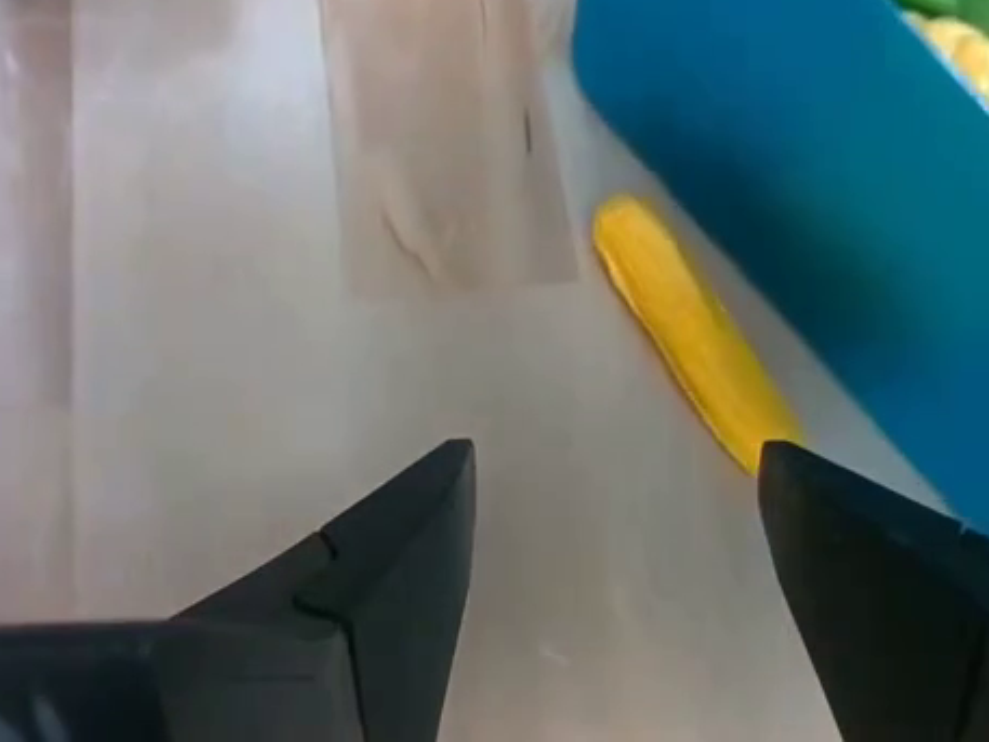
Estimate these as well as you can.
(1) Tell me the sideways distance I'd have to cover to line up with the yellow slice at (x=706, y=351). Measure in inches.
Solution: 0.6 inches to the right
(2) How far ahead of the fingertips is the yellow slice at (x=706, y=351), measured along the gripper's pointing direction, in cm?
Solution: 2.5 centimetres
